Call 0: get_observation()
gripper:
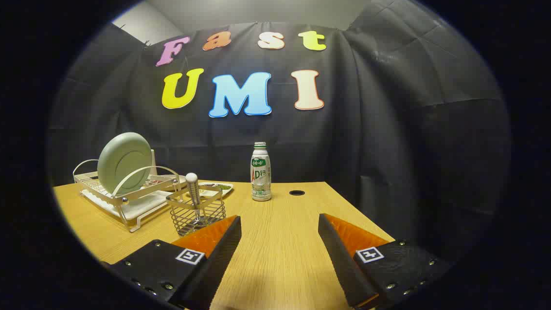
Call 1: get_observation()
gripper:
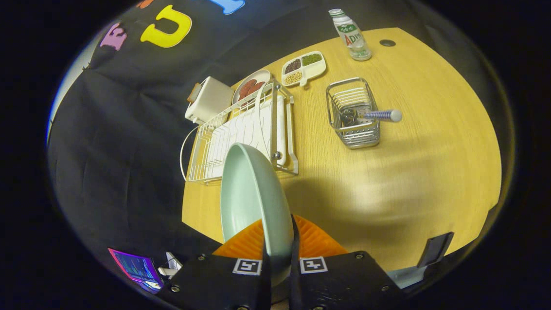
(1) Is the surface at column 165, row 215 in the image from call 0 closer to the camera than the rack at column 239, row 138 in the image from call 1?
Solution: Yes
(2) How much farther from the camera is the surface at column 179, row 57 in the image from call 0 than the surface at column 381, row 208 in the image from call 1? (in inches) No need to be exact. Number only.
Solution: 23
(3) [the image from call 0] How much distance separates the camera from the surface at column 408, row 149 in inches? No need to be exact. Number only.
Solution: 20
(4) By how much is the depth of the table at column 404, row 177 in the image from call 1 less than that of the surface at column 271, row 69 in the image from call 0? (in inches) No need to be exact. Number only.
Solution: 25
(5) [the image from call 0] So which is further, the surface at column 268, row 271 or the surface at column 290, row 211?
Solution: surface at column 290, row 211
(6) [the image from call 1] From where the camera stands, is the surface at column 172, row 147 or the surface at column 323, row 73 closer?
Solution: surface at column 323, row 73
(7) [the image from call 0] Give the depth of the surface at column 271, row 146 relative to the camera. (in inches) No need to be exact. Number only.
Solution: 32
